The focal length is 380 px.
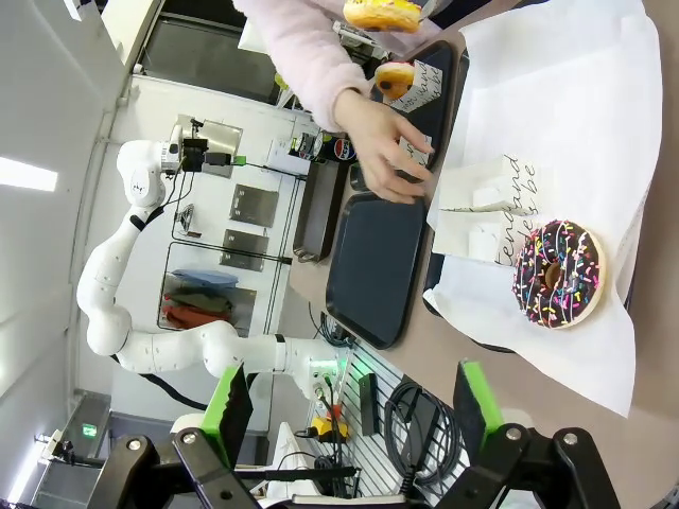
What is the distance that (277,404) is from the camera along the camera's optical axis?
404.2cm

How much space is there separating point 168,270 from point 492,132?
417.9 cm

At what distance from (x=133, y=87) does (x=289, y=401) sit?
150.46 inches

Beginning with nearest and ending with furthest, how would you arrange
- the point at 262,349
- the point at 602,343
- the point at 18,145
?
the point at 602,343 → the point at 262,349 → the point at 18,145

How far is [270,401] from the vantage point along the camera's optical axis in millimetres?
4285

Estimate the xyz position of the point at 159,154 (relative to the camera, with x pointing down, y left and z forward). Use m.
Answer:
(-0.269, 0.450, 0.860)

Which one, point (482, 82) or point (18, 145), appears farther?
point (18, 145)

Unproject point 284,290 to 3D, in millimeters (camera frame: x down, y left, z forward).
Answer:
(326, 645, 4437)

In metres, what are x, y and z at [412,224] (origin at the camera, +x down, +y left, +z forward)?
(-0.060, -0.113, 0.596)

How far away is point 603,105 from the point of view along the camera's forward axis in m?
0.283

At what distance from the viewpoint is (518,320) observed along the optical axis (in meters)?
0.346

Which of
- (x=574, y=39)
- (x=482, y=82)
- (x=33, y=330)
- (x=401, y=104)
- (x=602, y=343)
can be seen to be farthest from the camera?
(x=33, y=330)

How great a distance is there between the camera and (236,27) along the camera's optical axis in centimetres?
374.3

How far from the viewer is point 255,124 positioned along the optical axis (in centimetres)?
400.7

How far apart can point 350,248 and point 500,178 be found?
0.477m

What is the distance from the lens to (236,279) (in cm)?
425.6

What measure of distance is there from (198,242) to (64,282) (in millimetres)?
1588

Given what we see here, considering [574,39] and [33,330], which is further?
[33,330]

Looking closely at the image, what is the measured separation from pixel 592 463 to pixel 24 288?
372.9 centimetres

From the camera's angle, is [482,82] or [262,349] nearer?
[482,82]

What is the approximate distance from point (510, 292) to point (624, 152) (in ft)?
0.598

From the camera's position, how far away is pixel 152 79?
3592mm

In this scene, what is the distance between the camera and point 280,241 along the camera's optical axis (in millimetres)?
4331
